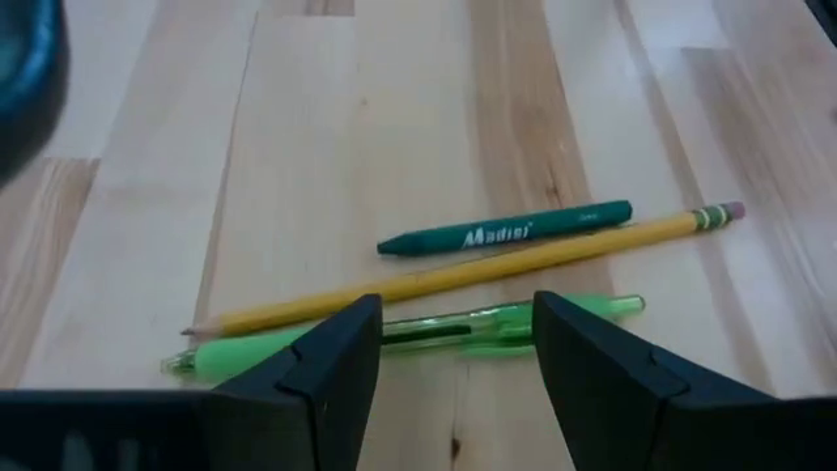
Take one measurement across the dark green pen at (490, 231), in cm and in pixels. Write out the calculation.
Actual size ≈ 9.0 cm
Edge pixels: (377, 248), (631, 212)
Apparent size = √((631 - 377)² + (248 - 212)²) = 257 px
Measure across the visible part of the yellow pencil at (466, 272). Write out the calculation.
Actual size ≈ 19.5 cm
Edge pixels: (189, 334), (743, 211)
Apparent size = √((743 - 189)² + (334 - 211)²) = 567 px
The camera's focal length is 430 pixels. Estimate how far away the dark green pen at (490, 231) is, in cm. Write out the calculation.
Distance = focal length × actual size / apparent size = 430 × 9.0 / 257 = 15.1 cm
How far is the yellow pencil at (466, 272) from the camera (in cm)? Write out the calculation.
Distance = focal length × actual size / apparent size = 430 × 19.5 / 567 = 14.8 cm
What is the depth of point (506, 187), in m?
0.157
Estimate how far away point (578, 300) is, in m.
0.134
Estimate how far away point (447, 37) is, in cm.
19.2
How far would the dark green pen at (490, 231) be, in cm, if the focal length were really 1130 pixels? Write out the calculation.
Distance = focal length × actual size / apparent size = 1130 × 9.0 / 257 = 39.6 cm
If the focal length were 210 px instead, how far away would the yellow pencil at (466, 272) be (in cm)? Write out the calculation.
Distance = focal length × actual size / apparent size = 210 × 19.5 / 567 = 7.2 cm
